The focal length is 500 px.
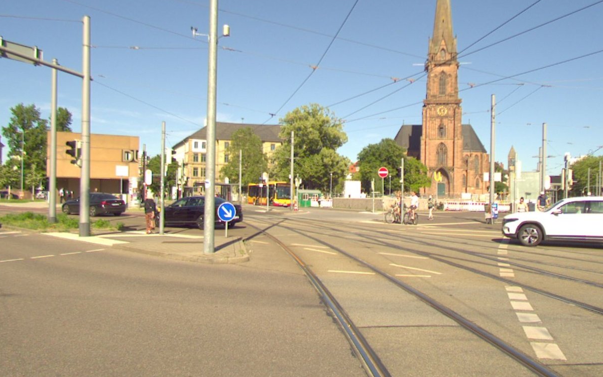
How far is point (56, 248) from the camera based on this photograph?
14298 mm

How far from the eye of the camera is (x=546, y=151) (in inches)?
1484

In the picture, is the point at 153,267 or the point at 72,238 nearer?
the point at 153,267

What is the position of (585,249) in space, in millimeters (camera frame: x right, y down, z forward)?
(8926, 1857, 15384)

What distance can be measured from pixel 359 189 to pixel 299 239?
5811 cm

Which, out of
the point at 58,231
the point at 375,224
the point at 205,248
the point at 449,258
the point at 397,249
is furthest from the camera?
the point at 375,224

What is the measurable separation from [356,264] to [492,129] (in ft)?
73.6

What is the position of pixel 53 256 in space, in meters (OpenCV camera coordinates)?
(-6.10, 1.63, 12.59)

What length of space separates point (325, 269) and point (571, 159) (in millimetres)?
30465

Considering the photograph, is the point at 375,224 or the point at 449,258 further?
the point at 375,224

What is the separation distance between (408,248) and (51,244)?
420 inches

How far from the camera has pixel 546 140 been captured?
1488 inches

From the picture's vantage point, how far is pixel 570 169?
3438 centimetres

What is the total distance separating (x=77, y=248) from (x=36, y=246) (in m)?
1.48

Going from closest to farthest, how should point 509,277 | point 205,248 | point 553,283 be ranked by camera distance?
point 553,283
point 509,277
point 205,248

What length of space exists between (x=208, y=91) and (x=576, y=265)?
9.30m

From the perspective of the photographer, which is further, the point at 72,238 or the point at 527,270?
the point at 72,238

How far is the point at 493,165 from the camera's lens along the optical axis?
30.0 metres

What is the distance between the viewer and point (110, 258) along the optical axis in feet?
39.2

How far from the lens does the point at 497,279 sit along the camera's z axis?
9.09 m

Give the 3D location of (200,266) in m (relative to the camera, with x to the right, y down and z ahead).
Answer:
(-2.10, 1.59, 10.52)

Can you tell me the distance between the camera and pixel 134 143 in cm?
5688

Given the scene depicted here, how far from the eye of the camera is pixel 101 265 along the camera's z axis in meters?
10.8
